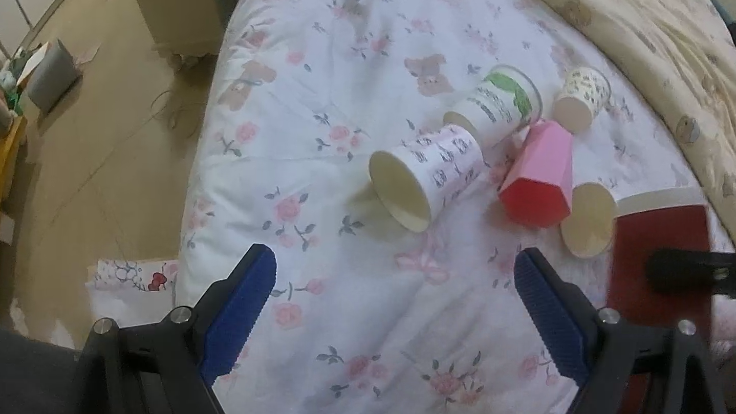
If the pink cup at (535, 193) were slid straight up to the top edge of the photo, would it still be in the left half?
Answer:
no
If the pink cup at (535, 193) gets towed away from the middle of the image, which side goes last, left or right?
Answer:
left
